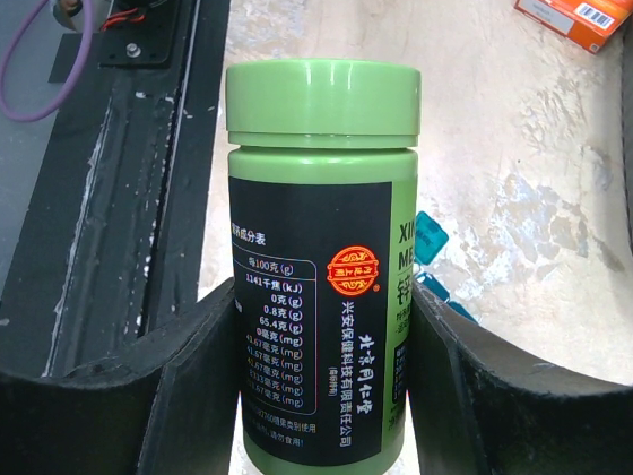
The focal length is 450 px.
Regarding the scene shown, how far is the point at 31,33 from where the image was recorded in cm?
46.3

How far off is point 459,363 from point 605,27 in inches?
18.48

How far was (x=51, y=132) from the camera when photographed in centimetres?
41.1

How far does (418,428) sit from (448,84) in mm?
378

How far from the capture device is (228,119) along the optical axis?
10.6 centimetres

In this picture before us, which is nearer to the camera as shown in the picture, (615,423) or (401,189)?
(615,423)

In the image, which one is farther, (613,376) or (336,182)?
(613,376)

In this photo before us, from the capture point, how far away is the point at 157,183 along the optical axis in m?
0.390

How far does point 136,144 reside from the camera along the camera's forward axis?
40.6 centimetres

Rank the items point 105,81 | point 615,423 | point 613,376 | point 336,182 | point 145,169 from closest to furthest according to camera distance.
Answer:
1. point 615,423
2. point 336,182
3. point 613,376
4. point 145,169
5. point 105,81

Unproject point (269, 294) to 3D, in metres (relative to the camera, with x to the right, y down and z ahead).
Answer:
(-0.011, 0.013, 0.105)

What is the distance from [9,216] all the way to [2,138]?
0.086 meters

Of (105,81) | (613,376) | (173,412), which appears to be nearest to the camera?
(173,412)

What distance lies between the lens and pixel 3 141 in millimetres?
409

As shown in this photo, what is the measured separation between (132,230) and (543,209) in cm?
34.3

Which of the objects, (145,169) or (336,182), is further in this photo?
(145,169)

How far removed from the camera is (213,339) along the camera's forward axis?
9.9cm

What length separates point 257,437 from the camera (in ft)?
0.390

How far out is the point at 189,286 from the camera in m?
0.356

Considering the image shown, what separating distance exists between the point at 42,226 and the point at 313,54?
0.966ft

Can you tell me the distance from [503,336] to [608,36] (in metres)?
0.311

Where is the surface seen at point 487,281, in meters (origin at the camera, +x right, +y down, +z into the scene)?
(0.134, 0.034, 0.345)

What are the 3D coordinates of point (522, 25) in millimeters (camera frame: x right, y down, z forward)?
(215, -221, 452)
